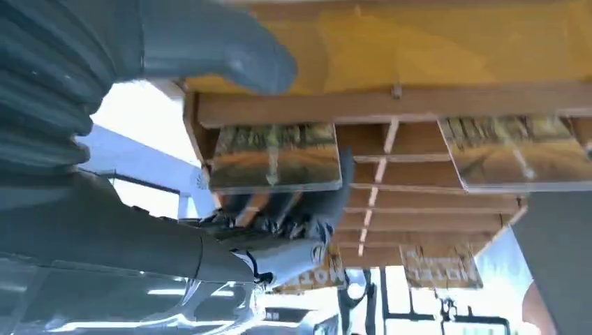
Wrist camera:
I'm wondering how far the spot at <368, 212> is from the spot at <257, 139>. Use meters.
0.114 m
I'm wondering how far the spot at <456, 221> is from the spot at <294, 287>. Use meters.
0.131 m
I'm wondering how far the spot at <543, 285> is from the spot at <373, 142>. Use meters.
0.235 m
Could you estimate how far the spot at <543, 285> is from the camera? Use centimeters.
26.7 cm
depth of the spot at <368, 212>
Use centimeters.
21.9 cm
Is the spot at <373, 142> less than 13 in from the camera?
Yes
